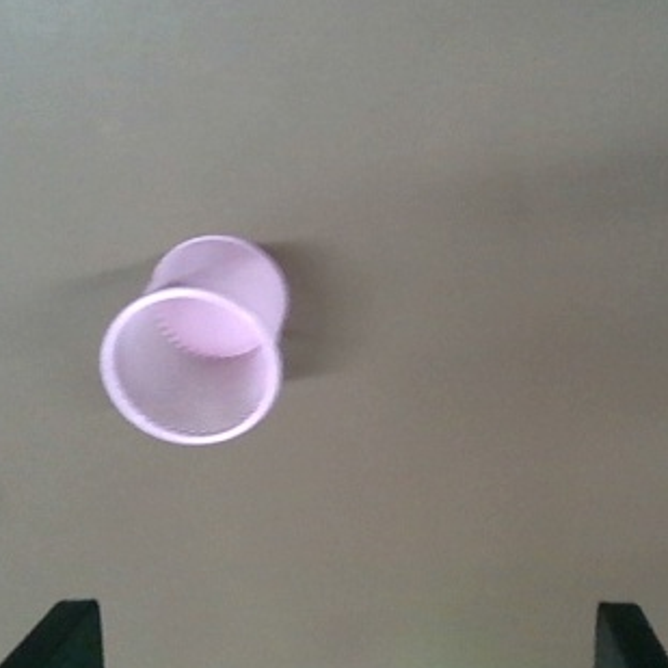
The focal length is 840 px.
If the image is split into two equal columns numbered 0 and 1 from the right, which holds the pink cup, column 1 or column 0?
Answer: column 1
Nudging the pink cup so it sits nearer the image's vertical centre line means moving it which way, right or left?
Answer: right
